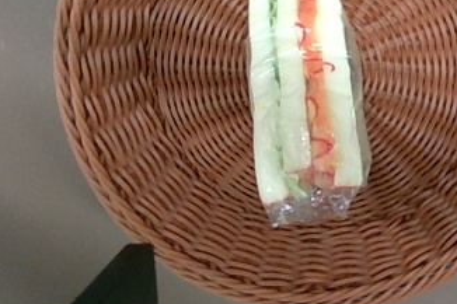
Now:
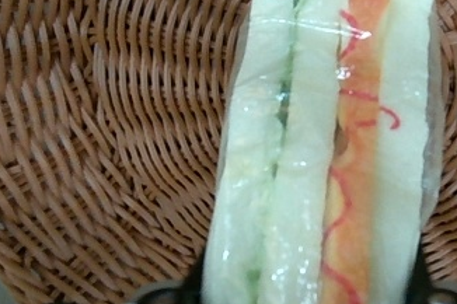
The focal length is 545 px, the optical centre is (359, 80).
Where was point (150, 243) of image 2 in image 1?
[217, 207]
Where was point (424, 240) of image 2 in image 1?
[388, 160]
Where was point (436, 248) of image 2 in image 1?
[397, 163]
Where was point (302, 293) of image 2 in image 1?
[303, 147]
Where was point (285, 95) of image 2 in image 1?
[275, 67]
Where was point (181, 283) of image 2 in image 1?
on the gripper
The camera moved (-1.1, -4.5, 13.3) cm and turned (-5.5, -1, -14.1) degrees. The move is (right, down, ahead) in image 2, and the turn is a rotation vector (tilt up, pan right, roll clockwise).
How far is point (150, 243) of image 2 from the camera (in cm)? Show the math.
Match in image 1: (217, 207)
Lens distortion: small
Corrected for the turn = (217, 207) rotated by (5.5, 1, 14.1) degrees = (209, 117)
Disparity in y = 117 - 243 = -126 px
Pixels from centre = 117 - 80 = 37 px
Depth = (focal length · move down - pixels from centre · move ahead) / disparity = (545 · (-4.5) - 37 · 13.3) / (-126) = (-2452.5 - 492.1) / (-126) = -2944.6 / (-126) = 23.4 cm
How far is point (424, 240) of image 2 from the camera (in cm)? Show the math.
Match in image 1: (388, 160)
Lens distortion: small
Corrected for the turn = (388, 160) rotated by (5.5, 1, 14.1) degrees = (383, 113)
Disparity in y = 113 - 240 = -127 px
Pixels from centre = 113 - 80 = 33 px
Depth = (focal length · move down - pixels from centre · move ahead) / disparity = (545 · (-4.5) - 33 · 13.3) / (-127) = (-2452.5 - 438.9) / (-127) = -2891.4 / (-127) = 22.8 cm
